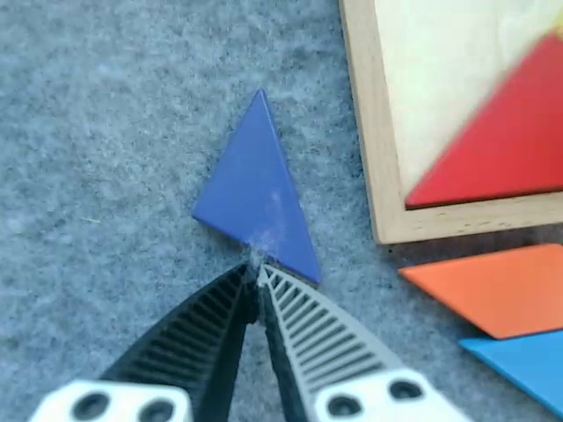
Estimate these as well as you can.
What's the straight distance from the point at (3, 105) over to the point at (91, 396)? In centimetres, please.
11.4 centimetres.
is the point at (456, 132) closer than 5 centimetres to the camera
No.
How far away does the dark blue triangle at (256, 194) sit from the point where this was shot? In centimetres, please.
12.2 centimetres.
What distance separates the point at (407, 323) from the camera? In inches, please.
4.9 inches.
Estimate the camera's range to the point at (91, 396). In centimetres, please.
7.2 centimetres.
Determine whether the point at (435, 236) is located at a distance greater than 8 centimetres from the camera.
Yes.
